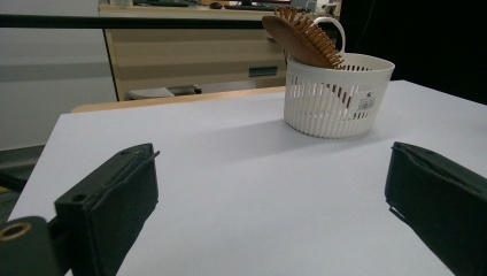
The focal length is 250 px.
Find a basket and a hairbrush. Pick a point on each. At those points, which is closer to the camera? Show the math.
Basket: pixel (335, 96), depth ≈ 32.8 cm
Hairbrush: pixel (302, 36), depth ≈ 29.1 cm
Compare the depths: 29.1 < 32.8
Closer: hairbrush
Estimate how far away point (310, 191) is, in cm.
26.1
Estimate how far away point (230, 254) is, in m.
0.19
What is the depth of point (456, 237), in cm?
6.8
